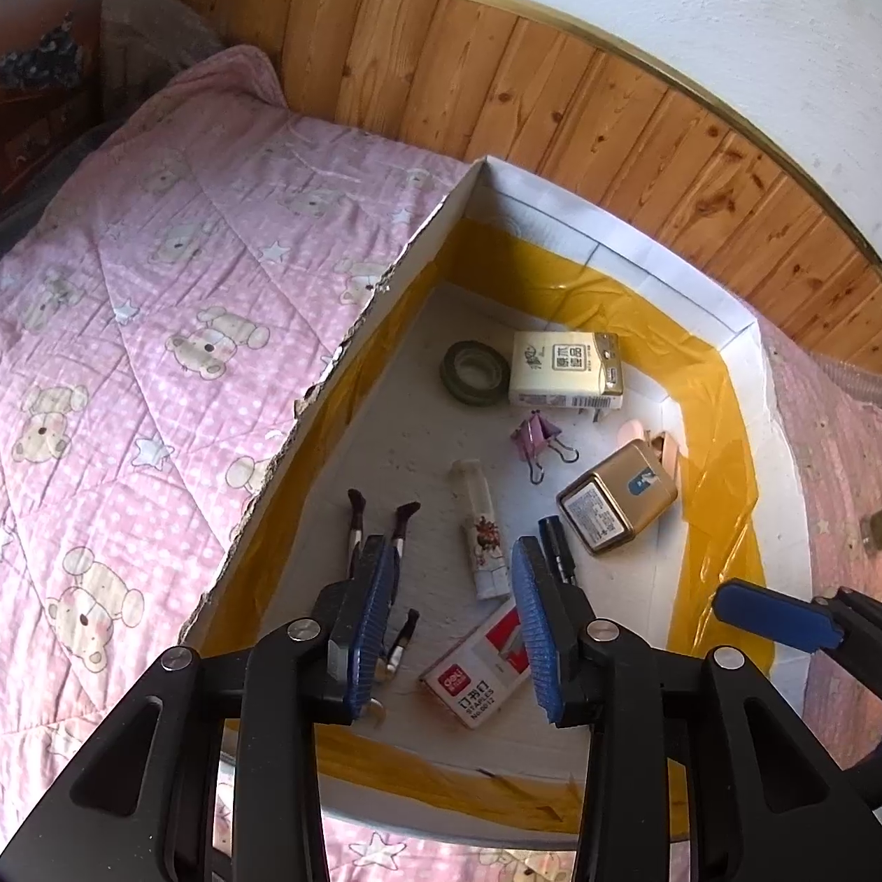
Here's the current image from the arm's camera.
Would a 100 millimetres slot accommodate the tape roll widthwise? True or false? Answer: true
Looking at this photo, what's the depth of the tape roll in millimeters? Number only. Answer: 287
